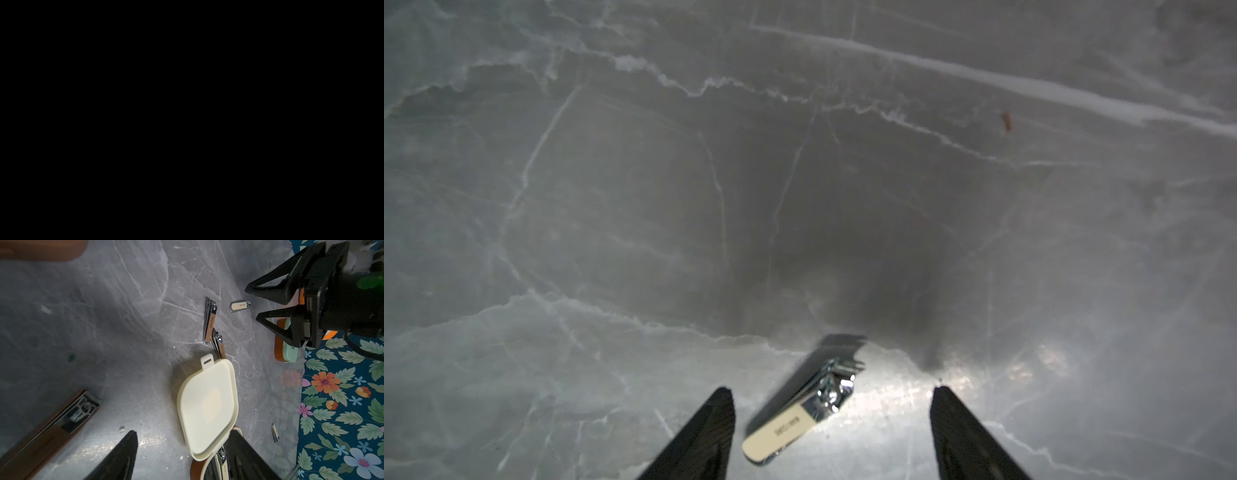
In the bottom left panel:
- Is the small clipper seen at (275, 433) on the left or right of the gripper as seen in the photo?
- That's right.
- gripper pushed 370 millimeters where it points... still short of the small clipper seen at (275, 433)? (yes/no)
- No.
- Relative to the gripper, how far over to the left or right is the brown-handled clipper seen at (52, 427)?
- Close to 3.4 inches left.
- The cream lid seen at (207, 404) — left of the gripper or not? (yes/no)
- No.
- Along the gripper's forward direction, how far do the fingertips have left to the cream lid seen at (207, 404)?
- 3.2 inches or so.
